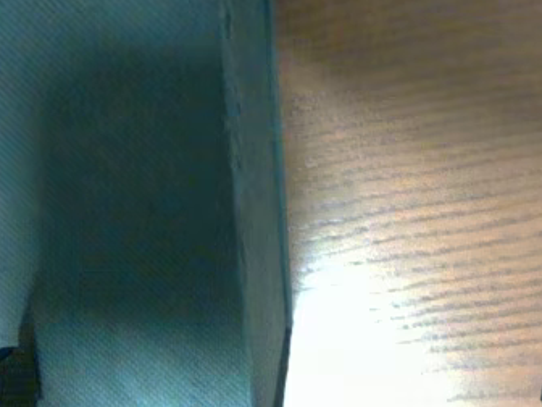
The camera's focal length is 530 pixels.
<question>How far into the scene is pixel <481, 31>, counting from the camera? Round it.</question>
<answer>6 inches.</answer>
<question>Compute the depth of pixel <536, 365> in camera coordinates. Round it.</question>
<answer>7 inches.</answer>
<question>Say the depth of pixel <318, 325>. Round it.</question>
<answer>7 inches.</answer>
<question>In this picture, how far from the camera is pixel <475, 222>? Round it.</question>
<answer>7 inches.</answer>
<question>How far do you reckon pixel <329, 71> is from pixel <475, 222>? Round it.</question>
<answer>3 inches.</answer>
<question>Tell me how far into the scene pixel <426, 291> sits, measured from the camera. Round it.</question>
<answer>7 inches.</answer>
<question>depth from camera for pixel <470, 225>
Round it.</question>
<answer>7 inches.</answer>
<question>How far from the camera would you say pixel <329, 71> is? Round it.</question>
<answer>7 inches.</answer>
